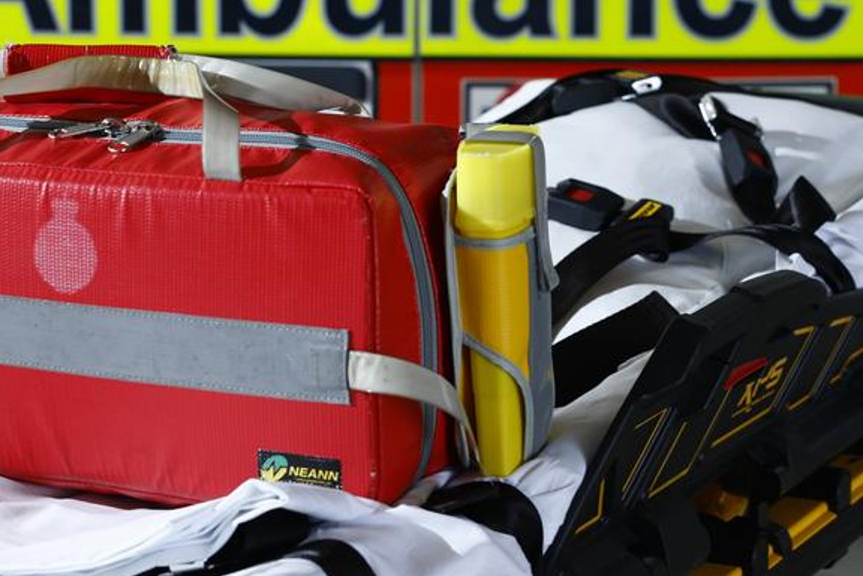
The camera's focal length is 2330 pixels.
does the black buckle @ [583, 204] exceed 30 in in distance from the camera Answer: Yes.
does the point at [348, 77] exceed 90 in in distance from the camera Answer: Yes.
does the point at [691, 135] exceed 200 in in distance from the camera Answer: No.
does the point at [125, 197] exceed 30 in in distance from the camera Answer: Yes.
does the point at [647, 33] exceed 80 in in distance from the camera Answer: Yes.
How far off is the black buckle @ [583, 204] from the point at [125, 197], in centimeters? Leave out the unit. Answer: 58.5
